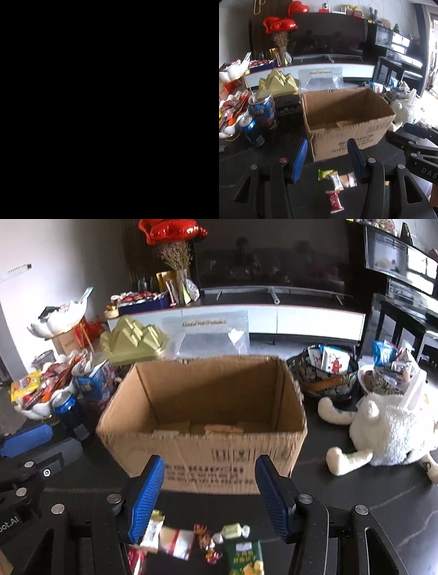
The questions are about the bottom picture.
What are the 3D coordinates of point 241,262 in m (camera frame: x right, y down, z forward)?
(0.174, -1.001, 1.265)

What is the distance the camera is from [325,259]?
1113 millimetres

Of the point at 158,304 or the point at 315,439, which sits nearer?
the point at 315,439

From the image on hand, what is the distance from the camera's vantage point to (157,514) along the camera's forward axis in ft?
0.842

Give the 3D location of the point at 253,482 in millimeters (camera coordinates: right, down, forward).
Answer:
(47, 111, 248)

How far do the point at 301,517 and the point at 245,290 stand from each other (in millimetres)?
1628

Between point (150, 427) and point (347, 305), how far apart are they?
62.43 inches

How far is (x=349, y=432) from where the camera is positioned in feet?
1.135

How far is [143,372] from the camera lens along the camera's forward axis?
319 millimetres

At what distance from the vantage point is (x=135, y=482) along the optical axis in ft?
0.275

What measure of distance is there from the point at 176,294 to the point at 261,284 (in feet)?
2.098

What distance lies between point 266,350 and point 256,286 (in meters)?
0.506

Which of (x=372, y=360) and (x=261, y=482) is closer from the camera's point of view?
(x=261, y=482)

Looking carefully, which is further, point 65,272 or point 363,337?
point 65,272

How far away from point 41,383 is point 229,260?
1.421 m

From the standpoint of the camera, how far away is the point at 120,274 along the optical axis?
8.890ft

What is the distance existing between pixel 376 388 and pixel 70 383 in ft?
2.425

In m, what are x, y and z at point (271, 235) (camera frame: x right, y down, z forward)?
(0.388, -1.160, 1.075)

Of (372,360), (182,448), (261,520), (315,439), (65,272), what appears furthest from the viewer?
(65,272)

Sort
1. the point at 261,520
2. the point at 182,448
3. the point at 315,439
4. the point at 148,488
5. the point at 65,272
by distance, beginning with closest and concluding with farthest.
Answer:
the point at 148,488
the point at 182,448
the point at 261,520
the point at 315,439
the point at 65,272

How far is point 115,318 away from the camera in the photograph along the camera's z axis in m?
1.353

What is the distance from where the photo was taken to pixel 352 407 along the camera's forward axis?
394mm

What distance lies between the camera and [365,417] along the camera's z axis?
0.281m
